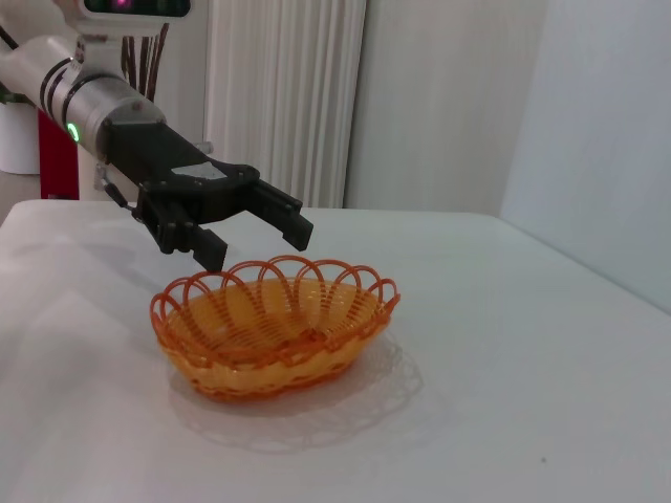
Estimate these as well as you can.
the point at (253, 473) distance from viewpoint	0.312 m
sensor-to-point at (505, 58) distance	1.125 m
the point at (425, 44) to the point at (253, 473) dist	1.292 m
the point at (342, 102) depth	1.864 m
